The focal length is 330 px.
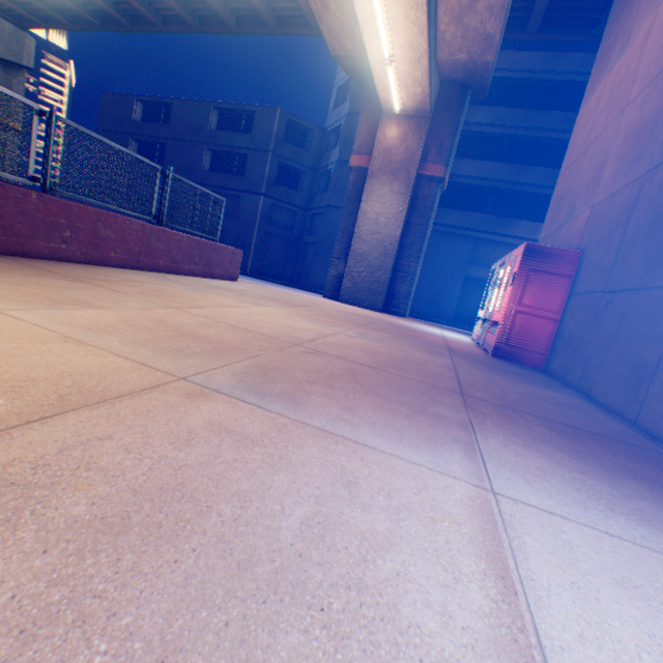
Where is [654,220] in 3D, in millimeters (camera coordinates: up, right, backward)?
(1216, 3523, -3619)

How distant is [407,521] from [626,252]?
4.73 metres

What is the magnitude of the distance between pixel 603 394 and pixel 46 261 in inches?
294

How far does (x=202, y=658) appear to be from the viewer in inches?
22.0

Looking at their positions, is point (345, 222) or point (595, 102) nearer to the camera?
point (595, 102)

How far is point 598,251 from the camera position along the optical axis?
15.6ft

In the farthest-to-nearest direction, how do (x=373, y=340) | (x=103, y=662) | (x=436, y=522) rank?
(x=373, y=340) → (x=436, y=522) → (x=103, y=662)

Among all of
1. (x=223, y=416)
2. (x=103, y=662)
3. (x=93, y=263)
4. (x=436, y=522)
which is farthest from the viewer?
(x=93, y=263)

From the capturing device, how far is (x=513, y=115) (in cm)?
1917

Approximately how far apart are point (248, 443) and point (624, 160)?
21.0ft

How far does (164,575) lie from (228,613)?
0.52 feet

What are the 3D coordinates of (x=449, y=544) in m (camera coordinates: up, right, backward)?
(-0.62, 0.34, -0.97)

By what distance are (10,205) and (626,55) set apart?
1004 centimetres

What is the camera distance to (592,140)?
6348 millimetres

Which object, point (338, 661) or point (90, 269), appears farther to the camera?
point (90, 269)

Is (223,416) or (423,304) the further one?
(423,304)

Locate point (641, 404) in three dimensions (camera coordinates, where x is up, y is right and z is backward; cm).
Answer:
(-67, 283, -302)

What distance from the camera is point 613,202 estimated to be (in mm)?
4703

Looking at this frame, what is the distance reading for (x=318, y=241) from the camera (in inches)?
926

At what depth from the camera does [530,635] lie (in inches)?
29.1

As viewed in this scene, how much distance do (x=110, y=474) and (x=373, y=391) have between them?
162 cm

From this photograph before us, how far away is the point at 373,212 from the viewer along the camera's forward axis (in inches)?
427

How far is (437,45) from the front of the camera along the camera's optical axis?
8.12 meters
